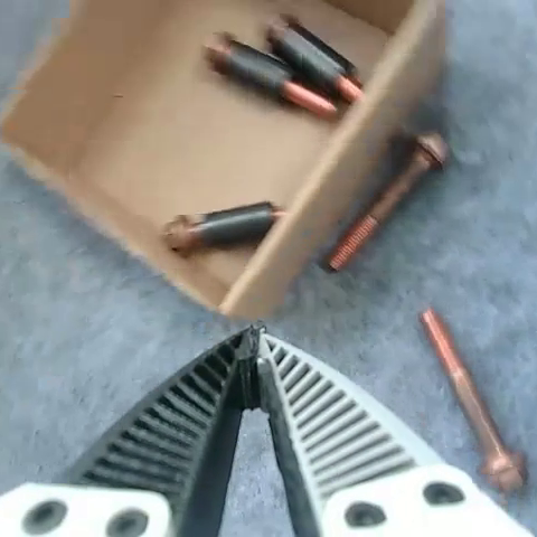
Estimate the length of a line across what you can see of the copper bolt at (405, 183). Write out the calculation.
True size ≈ 7.2 cm
Edge pixels: (341, 269), (441, 137)
Size in the image = √((441 − 341)² + (269 − 137)²) = 166 px
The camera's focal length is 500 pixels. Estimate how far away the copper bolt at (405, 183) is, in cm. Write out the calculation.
Depth = focal length × true size / size in the image = 500 × 7.2 / 166 = 21.7 cm
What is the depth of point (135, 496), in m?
0.075
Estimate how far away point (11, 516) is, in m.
0.071
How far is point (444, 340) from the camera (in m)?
0.214
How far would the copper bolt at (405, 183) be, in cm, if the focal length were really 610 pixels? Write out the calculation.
Depth = focal length × true size / size in the image = 610 × 7.2 / 166 = 26.5 cm
